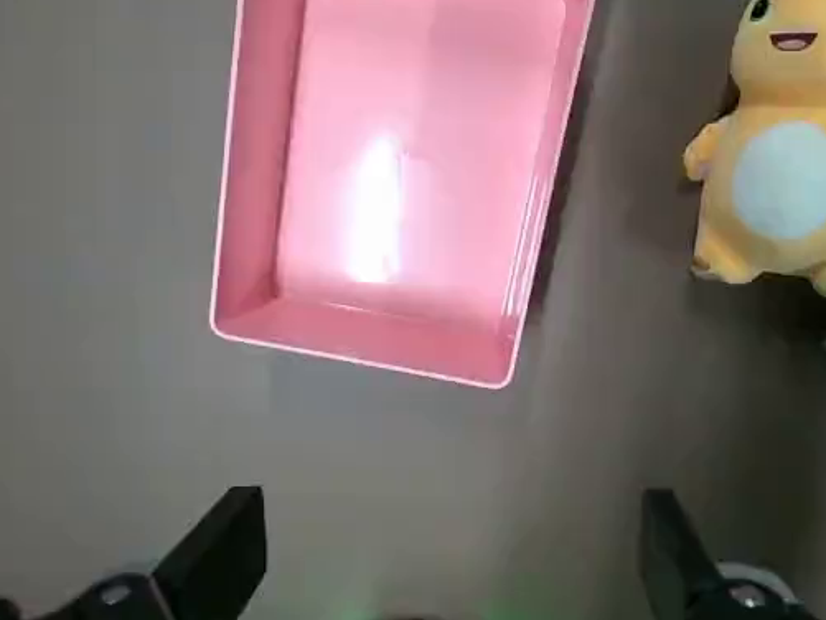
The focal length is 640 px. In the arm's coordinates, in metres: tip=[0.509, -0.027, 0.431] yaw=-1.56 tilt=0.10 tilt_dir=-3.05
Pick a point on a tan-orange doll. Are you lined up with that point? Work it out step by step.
Tan-orange doll: pixel (805, 170)
Going straight down, the gripper lands at: (485, 237)
Offset right in the picture ≈ 0.226 m
Offset up in the picture ≈ 0.064 m
Picture right, in the arm's axes = (cos(yaw), sin(yaw)) = (cos(-1.56), sin(-1.56)) = (0.011, -1.000)
Picture up, in the arm's axes = (-sin(yaw), cos(yaw)) = (1.000, 0.011)
Move = offset right · picture right + offset up · picture up = 0.226 · (0.011, -1.000) + 0.064 · (1.000, 0.011) = (0.066, -0.225) m
Goal = tip + move = (0.509, -0.027) + (0.066, -0.225) = (0.575, -0.252) m
Length of the move = √(0.066² + (-0.225)²) = 0.234 m
Lined up (within 0.02 m)? 0.234 ≥ 0.02, so no
